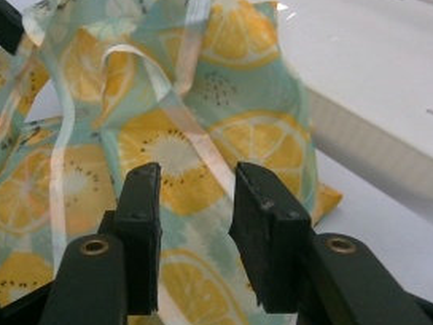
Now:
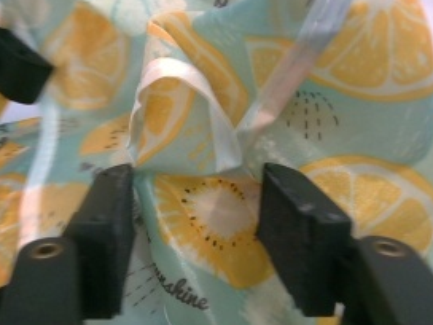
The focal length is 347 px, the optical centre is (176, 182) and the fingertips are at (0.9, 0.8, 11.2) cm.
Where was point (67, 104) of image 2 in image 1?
[80, 100]
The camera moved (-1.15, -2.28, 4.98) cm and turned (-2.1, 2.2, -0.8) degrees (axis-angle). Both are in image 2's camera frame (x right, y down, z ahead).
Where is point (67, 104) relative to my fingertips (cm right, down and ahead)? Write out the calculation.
In image 1: (80, 100)
Lens distortion: small
Without the rotation = (80, 100) rotated by (2.1, -2.2, 0.8) degrees = (66, 84)
Parallax in y = 84 - 104 = -20 px
Pixels from centre = 84 - 182 = -98 px
Depth = (focal length * move down - pixels from centre * move ahead) / parallax = (347 * (-2.28) - (-98) * 4.98) / (-20) = (-791.16 - (-488.04)) / (-20) = -303.12 / (-20) = 15.2 cm
Right of the camera = (x - centre x) * depth / focal length = (67 - 176) * 15.2 / 347 = -4.8 cm
Down from the camera = (y - centre y) * depth / focal length = (104 - 182) * 15.2 / 347 = -3.4 cm
Offset = (right, down, depth) - fingertips = (-4.8, -3.4, 15.2) - (0.9, 0.8, 11.2) = (-5.7, -4.2, 4.0) cm
Would the fingertips close on that exact spot? no
